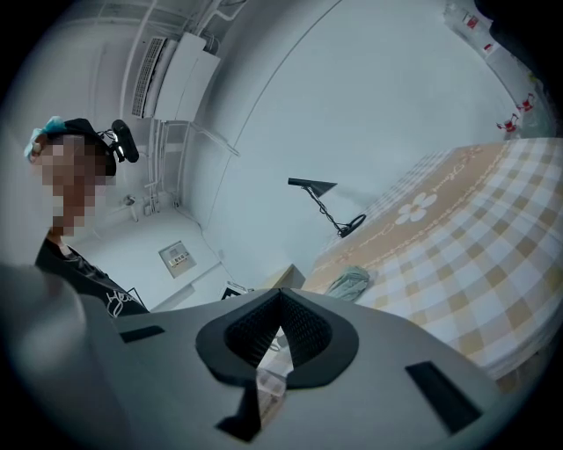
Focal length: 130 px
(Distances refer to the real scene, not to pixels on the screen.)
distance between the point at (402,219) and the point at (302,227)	0.9 m
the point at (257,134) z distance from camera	1.2 m
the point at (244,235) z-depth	1.8 m
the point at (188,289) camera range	1.8 m
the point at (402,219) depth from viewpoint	0.4 m
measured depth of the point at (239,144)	1.3 m
